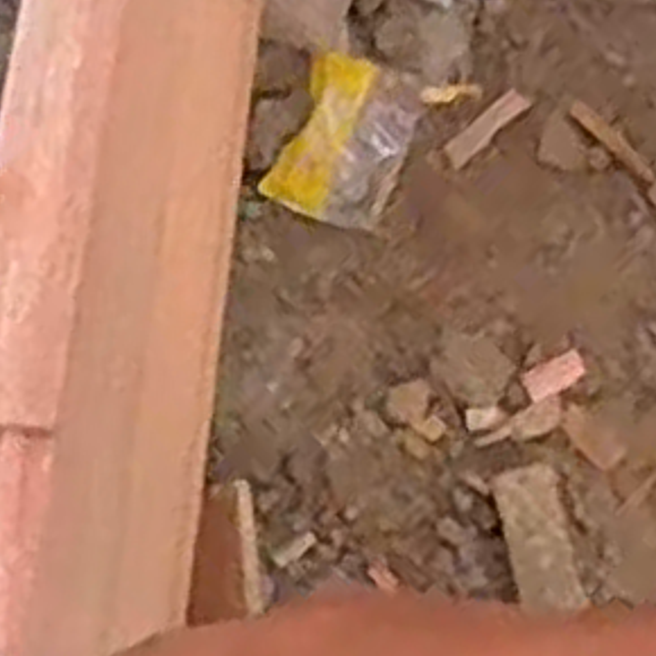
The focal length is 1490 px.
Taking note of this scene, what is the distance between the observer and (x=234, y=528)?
120.8cm

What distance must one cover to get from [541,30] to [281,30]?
0.784 ft

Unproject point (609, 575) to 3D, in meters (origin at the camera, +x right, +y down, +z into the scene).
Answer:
(0.232, 0.203, 1.227)

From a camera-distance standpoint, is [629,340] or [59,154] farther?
[629,340]

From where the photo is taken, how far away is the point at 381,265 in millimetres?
1294

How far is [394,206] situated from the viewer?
130.3 cm

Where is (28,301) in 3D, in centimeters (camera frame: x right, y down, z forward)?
(-9.3, -0.8, 47.1)

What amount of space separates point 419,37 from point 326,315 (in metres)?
0.267

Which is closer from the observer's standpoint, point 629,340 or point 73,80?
point 73,80

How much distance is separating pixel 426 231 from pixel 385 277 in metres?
0.055

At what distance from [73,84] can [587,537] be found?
0.832 metres

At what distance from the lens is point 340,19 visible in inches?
51.56

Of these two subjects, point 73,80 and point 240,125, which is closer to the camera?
point 73,80

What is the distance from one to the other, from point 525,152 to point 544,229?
7.1cm

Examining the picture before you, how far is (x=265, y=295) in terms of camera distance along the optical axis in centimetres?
127.2

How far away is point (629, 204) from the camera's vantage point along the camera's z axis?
4.265 feet

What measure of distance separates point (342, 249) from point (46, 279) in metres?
0.824

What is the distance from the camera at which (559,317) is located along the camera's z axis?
128.7 cm

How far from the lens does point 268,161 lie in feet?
4.207

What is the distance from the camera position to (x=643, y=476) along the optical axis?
1251 millimetres

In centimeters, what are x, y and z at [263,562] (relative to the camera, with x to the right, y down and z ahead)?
(-5.1, 18.6, 121.5)
